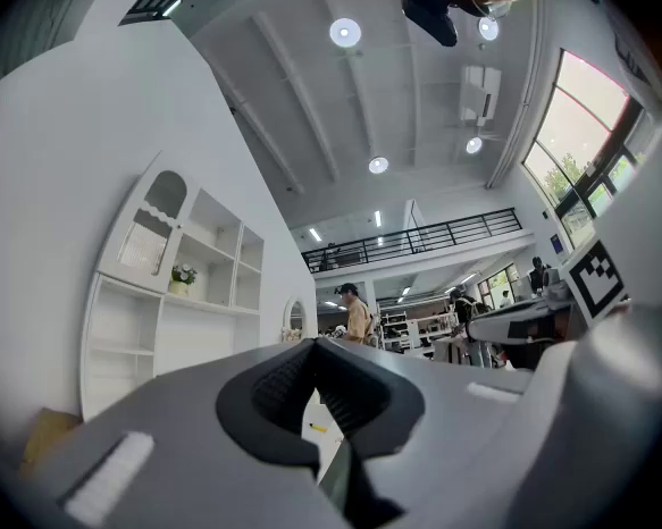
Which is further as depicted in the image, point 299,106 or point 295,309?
point 299,106

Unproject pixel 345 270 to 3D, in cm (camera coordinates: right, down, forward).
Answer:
(43.2, 18.4, 501.8)

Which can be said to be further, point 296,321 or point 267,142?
point 267,142

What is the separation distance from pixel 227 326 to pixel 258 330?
246 mm

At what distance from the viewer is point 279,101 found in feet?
11.067

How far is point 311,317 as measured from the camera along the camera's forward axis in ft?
8.806

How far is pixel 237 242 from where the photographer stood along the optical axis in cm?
105.6

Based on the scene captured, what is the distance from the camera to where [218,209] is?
0.962 meters

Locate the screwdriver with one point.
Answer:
(316,427)

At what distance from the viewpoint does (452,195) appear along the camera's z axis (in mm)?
5242

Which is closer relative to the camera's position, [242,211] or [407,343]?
[242,211]

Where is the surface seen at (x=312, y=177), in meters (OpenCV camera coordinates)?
(-0.625, -3.167, 5.789)

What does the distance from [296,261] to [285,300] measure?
75.9 centimetres

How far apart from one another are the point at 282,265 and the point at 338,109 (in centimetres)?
483.0

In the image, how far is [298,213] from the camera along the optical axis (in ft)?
20.283

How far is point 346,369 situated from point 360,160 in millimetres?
6558

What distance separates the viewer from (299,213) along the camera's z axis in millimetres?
6183

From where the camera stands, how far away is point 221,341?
1.019 meters
